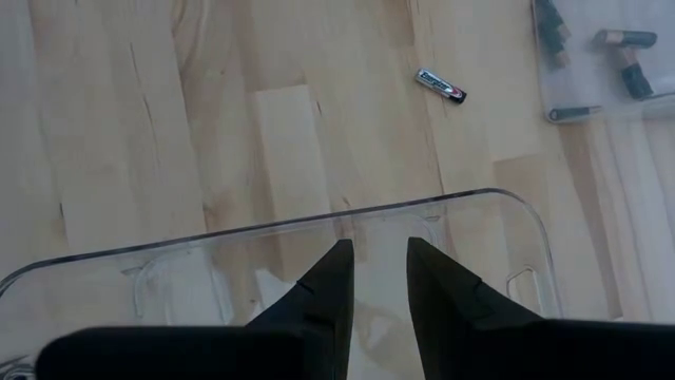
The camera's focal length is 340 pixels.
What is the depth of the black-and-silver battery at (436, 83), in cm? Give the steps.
Physical span ≈ 4.2 cm
Endpoints: (418, 73), (463, 99)
Span in pixels = sqrt((463 - 418)^2 + (99 - 73)^2) = 52 px
Distance = focal length * physical span / span in pixels = 340 * 4.2 / 52 = 27.5 cm
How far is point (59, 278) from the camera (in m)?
0.23
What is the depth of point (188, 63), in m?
0.25
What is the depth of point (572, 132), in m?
0.29
